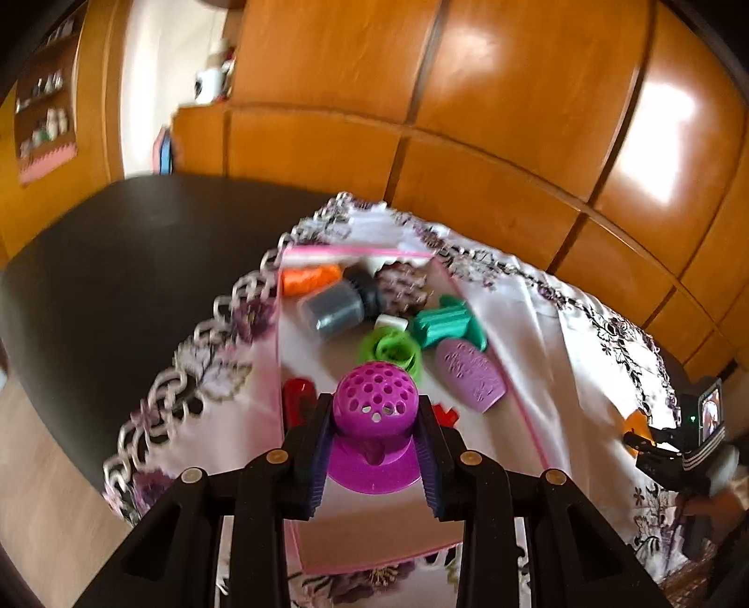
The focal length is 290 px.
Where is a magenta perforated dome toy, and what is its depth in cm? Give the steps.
Position in the image: (375, 401)
Edges: (336, 427), (412, 427)
Size in pixels = 412 - 336 = 76 px
Physical size ≈ 2.7 cm
Distance = focal length × physical size / size in pixels = 290 × 2.7 / 76 = 10.3 cm
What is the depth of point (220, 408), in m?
0.191
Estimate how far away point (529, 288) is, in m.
0.418
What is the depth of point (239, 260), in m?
0.316
